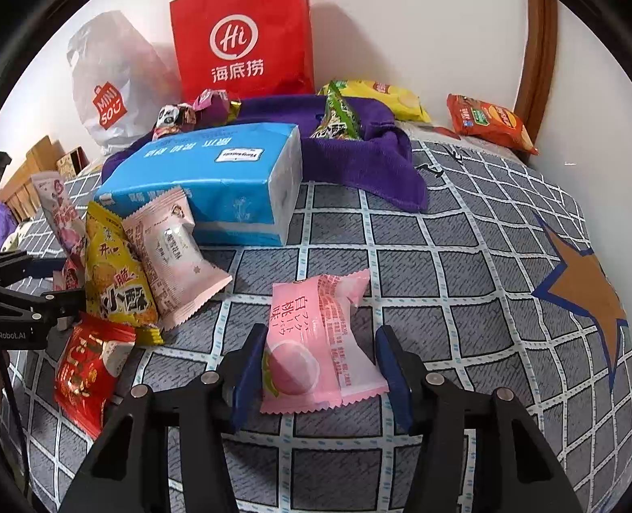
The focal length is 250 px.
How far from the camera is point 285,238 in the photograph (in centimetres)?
15.7

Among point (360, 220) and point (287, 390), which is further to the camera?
point (360, 220)

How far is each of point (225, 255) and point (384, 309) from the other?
0.104 meters

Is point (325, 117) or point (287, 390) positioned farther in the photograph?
point (325, 117)

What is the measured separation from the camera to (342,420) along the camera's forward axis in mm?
87

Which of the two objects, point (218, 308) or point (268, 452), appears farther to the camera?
point (218, 308)

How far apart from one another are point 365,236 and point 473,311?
0.086m

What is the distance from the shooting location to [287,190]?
153 mm

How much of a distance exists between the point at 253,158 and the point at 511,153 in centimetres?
45.6

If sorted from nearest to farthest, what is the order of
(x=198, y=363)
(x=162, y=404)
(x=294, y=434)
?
(x=162, y=404) < (x=294, y=434) < (x=198, y=363)

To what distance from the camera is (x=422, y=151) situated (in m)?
0.248

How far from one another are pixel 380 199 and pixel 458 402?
16.4 cm

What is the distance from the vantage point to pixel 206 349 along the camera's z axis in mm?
114

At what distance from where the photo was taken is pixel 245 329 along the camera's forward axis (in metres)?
0.123

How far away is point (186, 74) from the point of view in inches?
11.91

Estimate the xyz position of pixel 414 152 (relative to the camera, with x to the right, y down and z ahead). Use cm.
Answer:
(11.0, -11.9, 24.9)

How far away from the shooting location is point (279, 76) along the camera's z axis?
308 millimetres

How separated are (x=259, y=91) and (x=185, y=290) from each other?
1.149ft

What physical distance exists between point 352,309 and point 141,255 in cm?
12.4

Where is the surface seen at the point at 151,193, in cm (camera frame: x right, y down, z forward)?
(-10.3, -4.0, 12.8)

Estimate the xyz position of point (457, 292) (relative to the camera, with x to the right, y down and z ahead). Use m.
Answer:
(0.085, 0.021, 0.131)

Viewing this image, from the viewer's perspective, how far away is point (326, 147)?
7.34 inches

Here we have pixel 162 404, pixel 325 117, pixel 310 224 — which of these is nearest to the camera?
pixel 162 404
